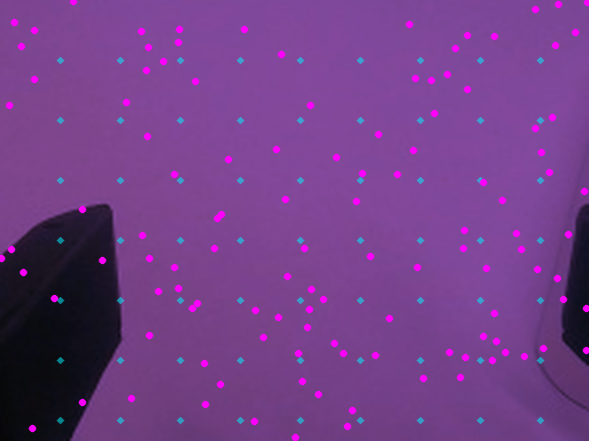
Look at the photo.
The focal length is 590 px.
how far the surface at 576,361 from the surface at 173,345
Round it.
12 cm or so.
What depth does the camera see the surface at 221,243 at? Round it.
I'd estimate 21 cm.
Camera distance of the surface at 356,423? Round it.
17 cm, roughly.
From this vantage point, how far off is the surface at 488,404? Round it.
Looks like 17 cm.
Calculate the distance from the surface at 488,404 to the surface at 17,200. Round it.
Straight line: 17 cm.
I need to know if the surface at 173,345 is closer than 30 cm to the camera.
Yes
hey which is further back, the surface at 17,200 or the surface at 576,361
The surface at 17,200, it's more distant.
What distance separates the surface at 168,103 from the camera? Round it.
25 cm or so.
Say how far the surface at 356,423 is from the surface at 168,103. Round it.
16 cm
